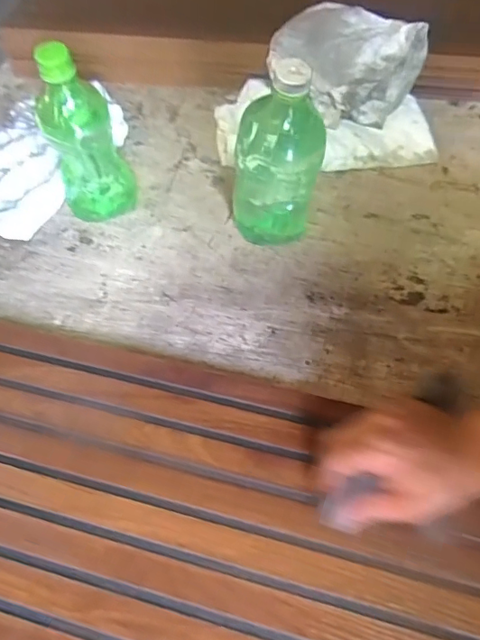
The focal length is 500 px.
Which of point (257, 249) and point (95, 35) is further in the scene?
point (95, 35)

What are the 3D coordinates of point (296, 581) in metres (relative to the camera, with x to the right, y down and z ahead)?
(0.041, 0.189, 0.364)

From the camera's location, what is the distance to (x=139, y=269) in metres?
0.553

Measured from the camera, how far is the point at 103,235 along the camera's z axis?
581 millimetres

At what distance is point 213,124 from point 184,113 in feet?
0.167

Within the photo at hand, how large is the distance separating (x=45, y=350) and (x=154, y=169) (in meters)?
0.287

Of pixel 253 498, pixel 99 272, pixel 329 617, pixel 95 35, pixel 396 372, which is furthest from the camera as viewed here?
pixel 95 35

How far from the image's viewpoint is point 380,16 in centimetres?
65.2

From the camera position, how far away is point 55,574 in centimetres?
37.3

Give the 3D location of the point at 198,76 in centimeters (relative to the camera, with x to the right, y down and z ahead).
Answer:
(-5.9, -34.9, 72.1)

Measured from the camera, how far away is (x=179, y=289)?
53.6 cm

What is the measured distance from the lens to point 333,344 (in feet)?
1.609

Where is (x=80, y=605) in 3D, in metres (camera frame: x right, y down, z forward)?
(-0.114, 0.204, 0.361)

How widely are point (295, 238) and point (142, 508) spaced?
1.045ft

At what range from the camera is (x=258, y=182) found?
481mm

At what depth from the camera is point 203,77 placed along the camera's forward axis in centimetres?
72.1

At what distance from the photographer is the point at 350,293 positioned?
0.524 meters

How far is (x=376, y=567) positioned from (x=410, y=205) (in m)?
0.403

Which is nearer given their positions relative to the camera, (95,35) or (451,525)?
(451,525)

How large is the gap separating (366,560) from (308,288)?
26.3cm

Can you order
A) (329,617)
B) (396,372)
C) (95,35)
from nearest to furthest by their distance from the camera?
(329,617), (396,372), (95,35)

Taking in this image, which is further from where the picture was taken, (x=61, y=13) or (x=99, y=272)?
(x=61, y=13)

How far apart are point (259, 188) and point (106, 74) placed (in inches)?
16.23
